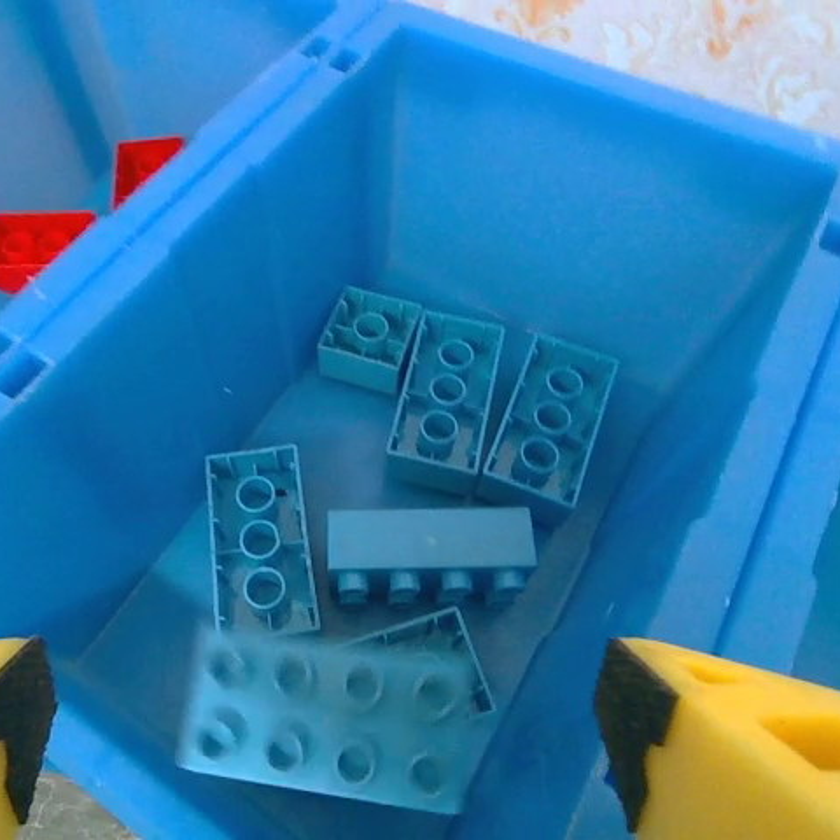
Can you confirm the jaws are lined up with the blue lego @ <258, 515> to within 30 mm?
no
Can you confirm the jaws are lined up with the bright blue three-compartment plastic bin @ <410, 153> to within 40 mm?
no
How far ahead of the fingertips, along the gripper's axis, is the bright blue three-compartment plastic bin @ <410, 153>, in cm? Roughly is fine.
That'd be 19 cm.
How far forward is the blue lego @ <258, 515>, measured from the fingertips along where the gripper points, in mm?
119 mm in the pointing direction.
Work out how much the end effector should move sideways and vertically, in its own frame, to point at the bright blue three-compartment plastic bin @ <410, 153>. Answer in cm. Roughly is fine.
You'd move 3 cm to the right and 5 cm up.
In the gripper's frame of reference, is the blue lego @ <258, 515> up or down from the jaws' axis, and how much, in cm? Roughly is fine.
In the gripper's frame, the vertical correction needed to align with the blue lego @ <258, 515> is 6 cm down.
